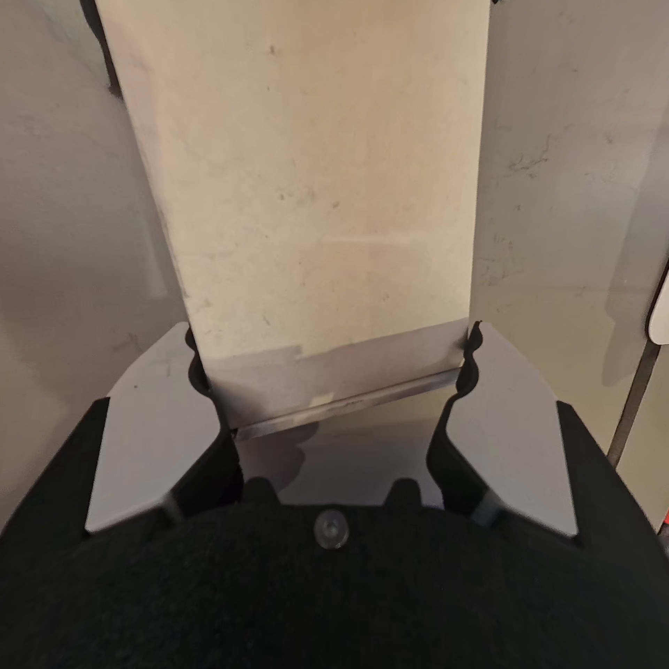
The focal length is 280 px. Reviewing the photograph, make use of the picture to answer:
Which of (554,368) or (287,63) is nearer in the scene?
(287,63)

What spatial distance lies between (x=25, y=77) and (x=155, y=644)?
6.44 inches

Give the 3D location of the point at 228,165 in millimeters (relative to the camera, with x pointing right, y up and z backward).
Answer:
(-29, 45, -75)

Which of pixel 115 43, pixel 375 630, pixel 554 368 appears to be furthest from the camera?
pixel 554 368

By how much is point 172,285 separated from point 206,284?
58 mm

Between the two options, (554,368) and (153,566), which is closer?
(153,566)

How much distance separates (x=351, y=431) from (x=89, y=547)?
146mm

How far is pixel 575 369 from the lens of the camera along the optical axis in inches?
9.18

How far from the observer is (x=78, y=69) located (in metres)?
0.099

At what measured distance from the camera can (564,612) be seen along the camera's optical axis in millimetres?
41

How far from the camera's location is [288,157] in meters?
0.079

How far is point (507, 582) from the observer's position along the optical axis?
4.3 centimetres

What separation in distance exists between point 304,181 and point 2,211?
11.6cm

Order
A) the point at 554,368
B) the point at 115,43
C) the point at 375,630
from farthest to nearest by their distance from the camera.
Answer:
the point at 554,368, the point at 115,43, the point at 375,630

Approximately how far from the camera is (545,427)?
7.2cm

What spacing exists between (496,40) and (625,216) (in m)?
0.153

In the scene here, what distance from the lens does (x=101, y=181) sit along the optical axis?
4.32 inches

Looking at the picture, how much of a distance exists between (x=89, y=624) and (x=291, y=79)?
11.5 centimetres

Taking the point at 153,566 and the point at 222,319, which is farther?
the point at 222,319

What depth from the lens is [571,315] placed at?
0.212 m

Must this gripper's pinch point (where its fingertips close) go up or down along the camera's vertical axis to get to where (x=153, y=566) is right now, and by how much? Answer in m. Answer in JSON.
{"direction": "down", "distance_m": 0.047}

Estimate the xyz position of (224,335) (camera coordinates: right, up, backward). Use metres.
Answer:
(-0.035, 0.000, -0.089)

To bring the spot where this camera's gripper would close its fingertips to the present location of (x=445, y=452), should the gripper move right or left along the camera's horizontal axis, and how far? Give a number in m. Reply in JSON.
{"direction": "right", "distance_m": 0.028}

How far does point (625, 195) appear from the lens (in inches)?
7.59

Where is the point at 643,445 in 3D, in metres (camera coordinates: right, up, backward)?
(0.337, -0.121, -0.306)

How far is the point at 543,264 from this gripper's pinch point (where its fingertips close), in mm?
154

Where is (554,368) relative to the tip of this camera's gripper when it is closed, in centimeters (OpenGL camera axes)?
(17.6, -3.7, -8.1)
